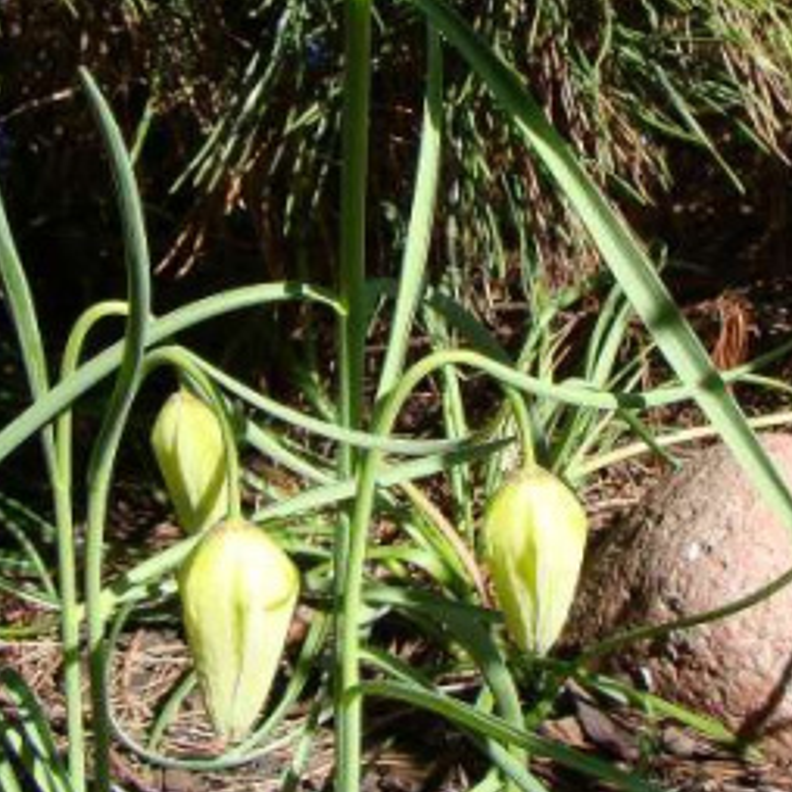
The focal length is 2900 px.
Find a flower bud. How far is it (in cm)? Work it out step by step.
Pixel: (238, 622)
Opposite edges: (232, 740), (238, 519)
Size in pixels = √((238 - 232)² + (740 - 519)²) = 221 px
Real size ≈ 3.2 cm
Distance = focal length × real size / size in pixels = 2900 × 3.2 / 221 = 42.0 cm
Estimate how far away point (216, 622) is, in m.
0.422
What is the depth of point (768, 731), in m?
0.632
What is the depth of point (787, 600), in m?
0.634
